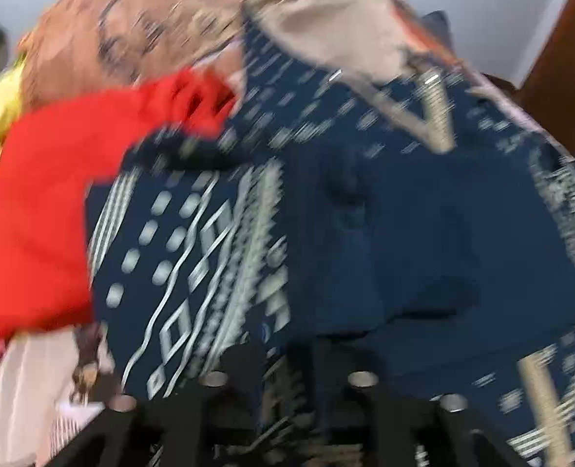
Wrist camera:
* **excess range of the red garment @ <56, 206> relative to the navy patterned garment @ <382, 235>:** 1.2in
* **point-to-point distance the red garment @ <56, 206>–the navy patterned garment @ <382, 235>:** 9.2in
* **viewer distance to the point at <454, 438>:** 2.0in
